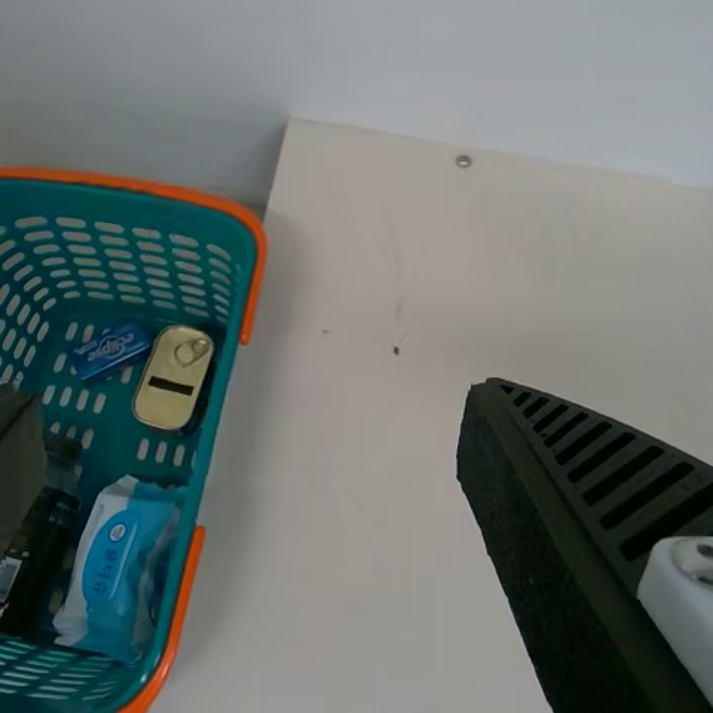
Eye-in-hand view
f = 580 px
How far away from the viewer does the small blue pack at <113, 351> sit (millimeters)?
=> 581 millimeters.
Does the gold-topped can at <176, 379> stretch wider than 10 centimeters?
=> No.
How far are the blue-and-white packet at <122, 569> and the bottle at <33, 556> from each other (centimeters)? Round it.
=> 8 centimeters.
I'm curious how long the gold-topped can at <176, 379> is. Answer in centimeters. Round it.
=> 10 centimeters.
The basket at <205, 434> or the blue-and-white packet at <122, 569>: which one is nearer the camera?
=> The basket.
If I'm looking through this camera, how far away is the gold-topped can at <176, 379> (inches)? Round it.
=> 21 inches.
